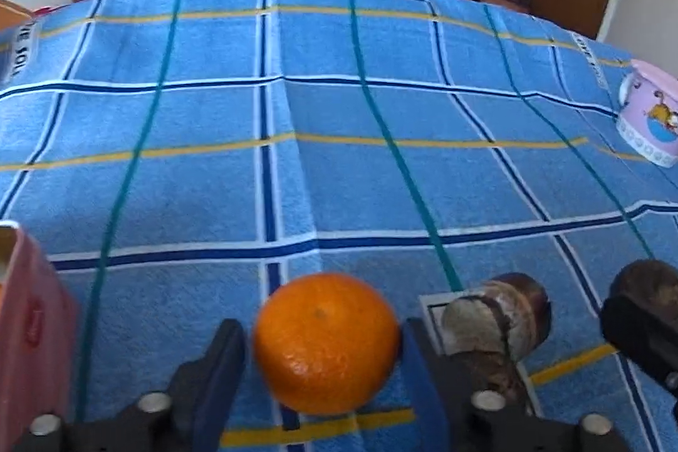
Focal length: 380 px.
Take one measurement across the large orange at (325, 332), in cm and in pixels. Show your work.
Physical size ≈ 4.4 cm
Opposite edges: (321, 273), (332, 415)
Size in the image = √((332 − 321)² + (415 − 273)²) = 142 px
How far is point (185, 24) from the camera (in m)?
0.271
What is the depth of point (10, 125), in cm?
20.5
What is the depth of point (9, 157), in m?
0.192
